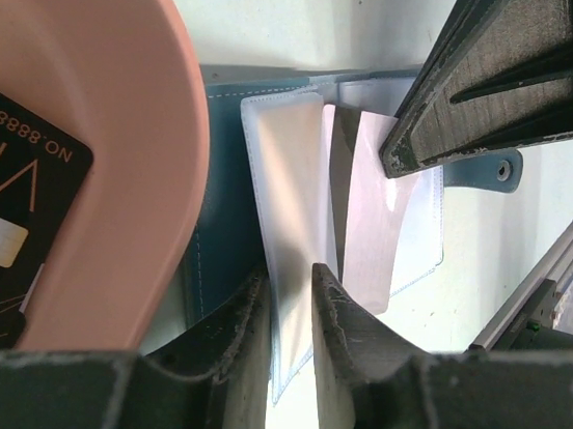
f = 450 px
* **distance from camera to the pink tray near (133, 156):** 0.094 metres
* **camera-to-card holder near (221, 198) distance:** 0.138 metres
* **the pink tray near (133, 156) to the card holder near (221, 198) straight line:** 0.046 metres
